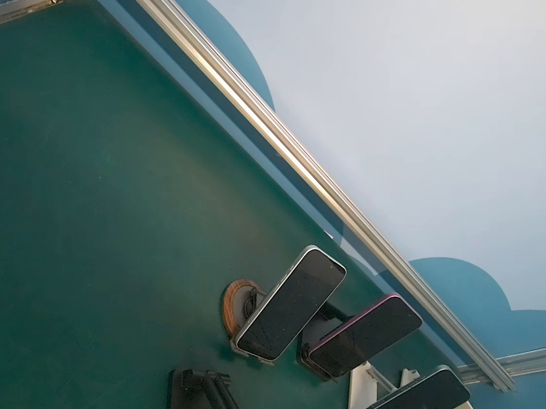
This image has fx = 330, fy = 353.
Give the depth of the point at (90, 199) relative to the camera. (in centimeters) about 32.8 centimeters
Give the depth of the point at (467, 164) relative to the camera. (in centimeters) about 56.0 centimeters
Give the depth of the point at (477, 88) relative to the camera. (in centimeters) about 49.3 centimeters
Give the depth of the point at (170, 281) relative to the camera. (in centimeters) about 35.3 centimeters
